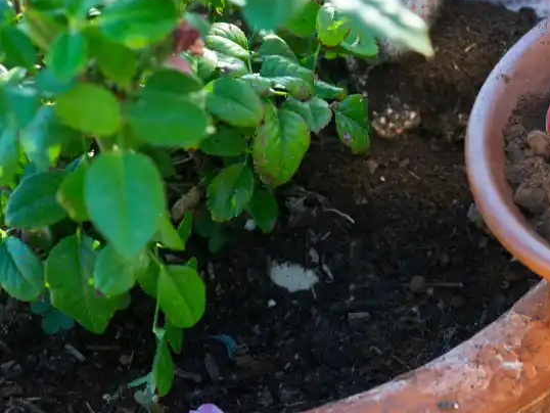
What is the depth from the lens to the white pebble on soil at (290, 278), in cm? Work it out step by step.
Edges: (268, 272), (318, 281)
True span across the line of sight ≈ 2.2 cm
Span in pixels = sqrt((318 - 268)^2 + (281 - 272)^2) = 51 px
Focal length ≈ 2300 px
Depth = focal length * true span / span in pixels = 2300 * 2.2 / 51 = 99.2 cm
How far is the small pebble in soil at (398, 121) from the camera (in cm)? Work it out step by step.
Edges: (372, 129), (418, 111)
True span across the line of sight ≈ 2.2 cm
Span in pixels = sqrt((418 - 372)^2 + (129 - 111)^2) = 49 px
Depth = focal length * true span / span in pixels = 2300 * 2.2 / 49 = 103.3 cm
